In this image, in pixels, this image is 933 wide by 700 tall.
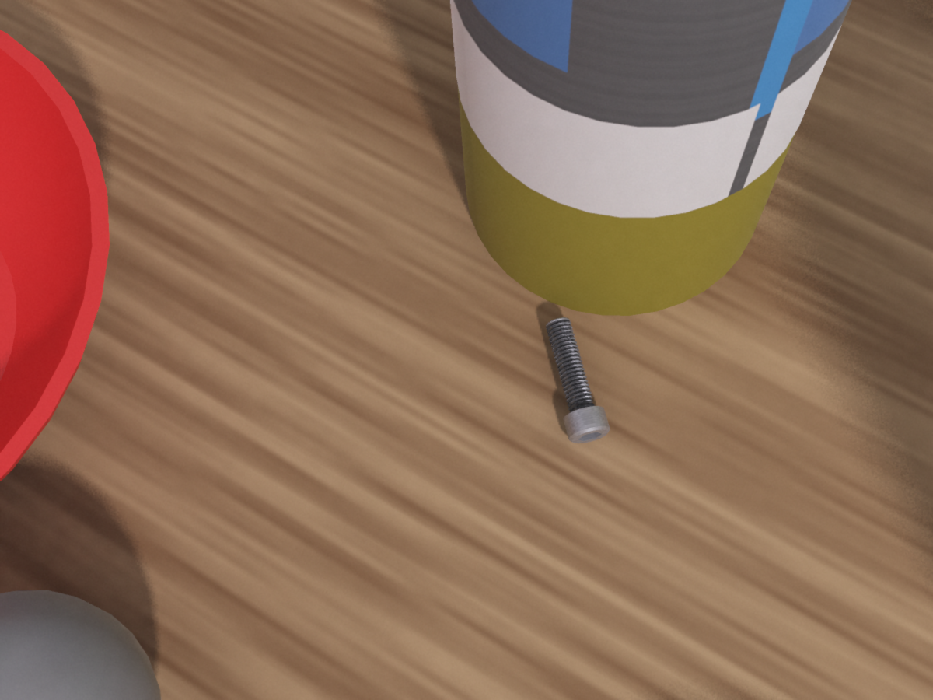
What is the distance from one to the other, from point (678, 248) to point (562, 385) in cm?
3.4

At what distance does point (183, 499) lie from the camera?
21.0 centimetres

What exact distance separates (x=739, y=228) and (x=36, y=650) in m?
0.13

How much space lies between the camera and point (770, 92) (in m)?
0.16

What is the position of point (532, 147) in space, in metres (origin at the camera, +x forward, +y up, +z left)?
(0.174, 0.031, -0.010)

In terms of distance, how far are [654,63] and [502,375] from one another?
85 mm

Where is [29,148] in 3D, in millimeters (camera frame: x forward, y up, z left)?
(217, 38, 84)

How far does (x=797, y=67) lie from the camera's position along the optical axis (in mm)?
156

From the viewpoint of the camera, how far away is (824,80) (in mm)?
238

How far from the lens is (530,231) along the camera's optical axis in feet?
0.66

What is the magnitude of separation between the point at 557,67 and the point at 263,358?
94mm

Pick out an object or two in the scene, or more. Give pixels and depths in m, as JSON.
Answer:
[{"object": "bolt", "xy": [575, 386], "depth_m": 0.209}]

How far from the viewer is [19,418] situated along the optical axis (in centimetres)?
20.1

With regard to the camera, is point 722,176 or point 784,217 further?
point 784,217

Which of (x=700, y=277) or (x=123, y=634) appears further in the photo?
(x=700, y=277)

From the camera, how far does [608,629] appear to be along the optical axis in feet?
0.65

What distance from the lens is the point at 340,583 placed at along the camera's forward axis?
20.3 cm

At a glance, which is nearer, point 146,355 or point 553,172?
point 553,172
